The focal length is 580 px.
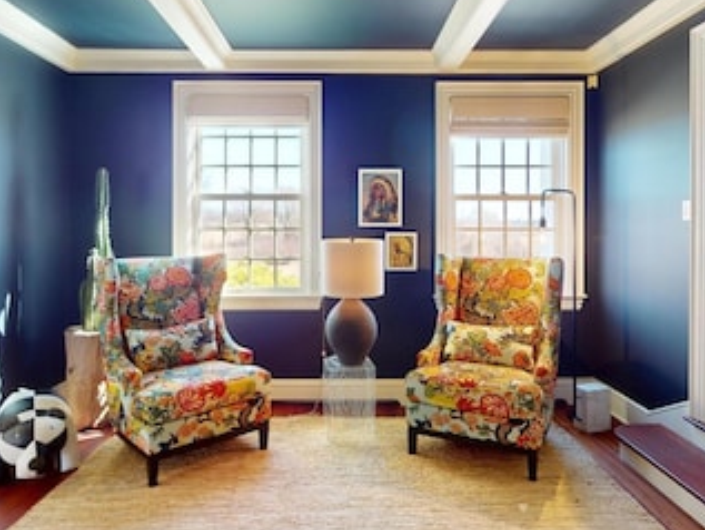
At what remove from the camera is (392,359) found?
4505 mm

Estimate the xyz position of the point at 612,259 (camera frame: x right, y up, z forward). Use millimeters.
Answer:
(1865, 54, 4209)

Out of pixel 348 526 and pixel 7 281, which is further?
pixel 7 281

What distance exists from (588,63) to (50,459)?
438 centimetres

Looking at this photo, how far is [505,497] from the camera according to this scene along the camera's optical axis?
288 cm

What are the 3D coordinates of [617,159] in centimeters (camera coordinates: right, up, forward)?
(186, 76, 409)

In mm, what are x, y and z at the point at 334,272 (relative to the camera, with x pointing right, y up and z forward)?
(-113, -37, 3590)

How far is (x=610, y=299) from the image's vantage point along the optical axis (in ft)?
14.0

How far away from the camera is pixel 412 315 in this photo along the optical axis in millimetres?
4484

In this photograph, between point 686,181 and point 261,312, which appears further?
point 261,312

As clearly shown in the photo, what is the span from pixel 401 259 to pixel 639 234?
1.63m

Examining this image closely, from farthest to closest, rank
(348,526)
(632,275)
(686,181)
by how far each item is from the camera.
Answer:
(632,275) → (686,181) → (348,526)

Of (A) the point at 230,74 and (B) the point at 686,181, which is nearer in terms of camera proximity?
(B) the point at 686,181

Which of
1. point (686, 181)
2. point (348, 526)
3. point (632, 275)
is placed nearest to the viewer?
point (348, 526)

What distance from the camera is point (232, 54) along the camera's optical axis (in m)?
4.19

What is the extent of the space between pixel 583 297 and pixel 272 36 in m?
2.95

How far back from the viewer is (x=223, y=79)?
4318 mm

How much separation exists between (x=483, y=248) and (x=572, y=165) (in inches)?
36.0

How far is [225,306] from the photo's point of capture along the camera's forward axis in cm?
444

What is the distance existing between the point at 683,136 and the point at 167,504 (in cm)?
332

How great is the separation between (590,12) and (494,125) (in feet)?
3.72

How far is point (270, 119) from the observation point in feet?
14.2

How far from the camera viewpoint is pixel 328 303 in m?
4.45
